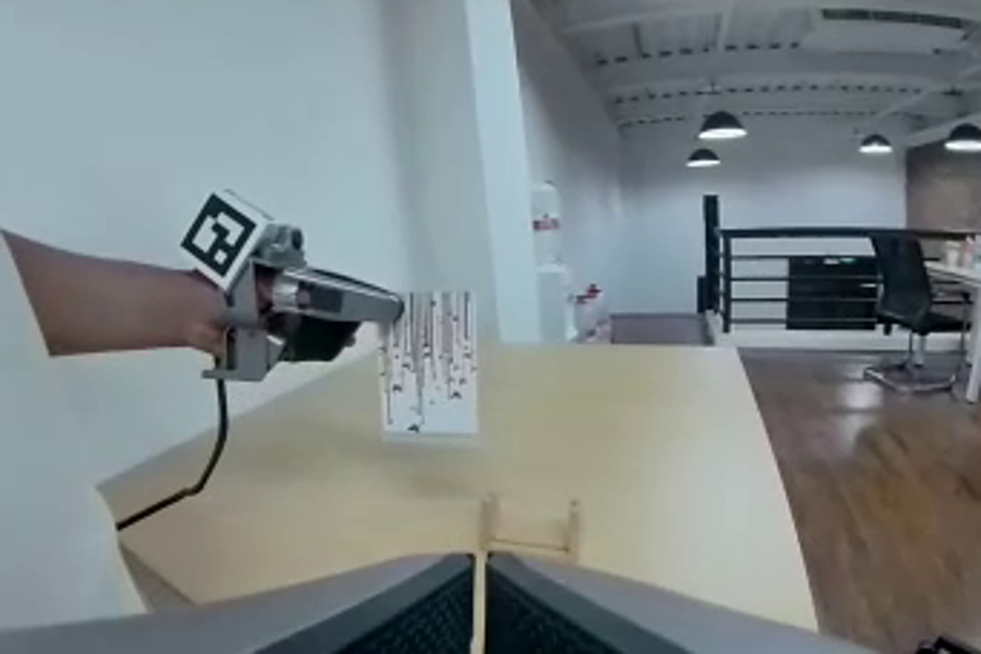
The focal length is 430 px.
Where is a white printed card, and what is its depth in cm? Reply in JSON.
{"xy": [425, 365], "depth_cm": 38.7}
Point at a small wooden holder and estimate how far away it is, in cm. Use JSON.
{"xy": [532, 529], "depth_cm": 43.1}
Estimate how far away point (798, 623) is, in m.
0.27
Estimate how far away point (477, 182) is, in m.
1.45
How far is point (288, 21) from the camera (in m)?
0.93
